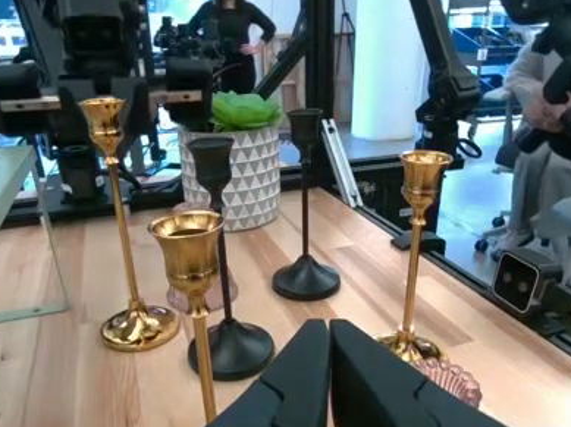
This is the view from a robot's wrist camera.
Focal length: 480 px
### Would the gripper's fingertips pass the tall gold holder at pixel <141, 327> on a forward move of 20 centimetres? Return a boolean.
False

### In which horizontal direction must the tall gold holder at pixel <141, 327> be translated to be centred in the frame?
Right.

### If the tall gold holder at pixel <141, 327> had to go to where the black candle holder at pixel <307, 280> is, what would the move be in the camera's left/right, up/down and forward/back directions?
Right 14.4 centimetres; up 3.8 centimetres; forward 6.3 centimetres.

